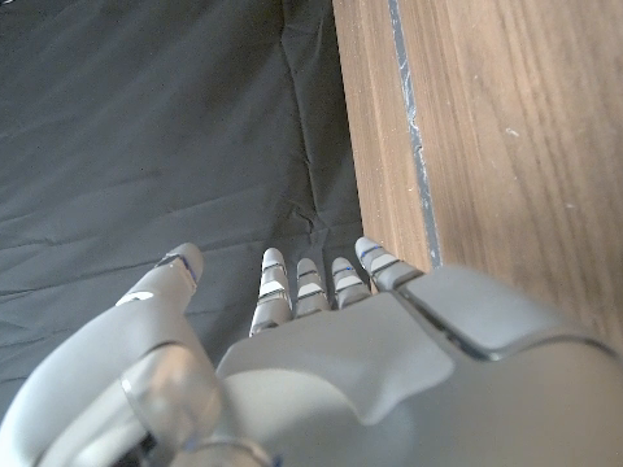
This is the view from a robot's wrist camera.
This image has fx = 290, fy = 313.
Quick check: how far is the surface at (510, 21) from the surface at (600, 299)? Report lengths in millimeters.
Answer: Approximately 112 mm
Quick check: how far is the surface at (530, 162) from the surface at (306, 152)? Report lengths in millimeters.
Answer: Approximately 432 mm
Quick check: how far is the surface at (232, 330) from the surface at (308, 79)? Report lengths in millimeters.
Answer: Approximately 459 mm
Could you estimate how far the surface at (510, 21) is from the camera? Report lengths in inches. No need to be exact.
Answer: Approximately 6 in
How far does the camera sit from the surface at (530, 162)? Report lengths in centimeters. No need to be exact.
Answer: Approximately 14 cm
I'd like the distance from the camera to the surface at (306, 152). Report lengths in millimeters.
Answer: Approximately 547 mm
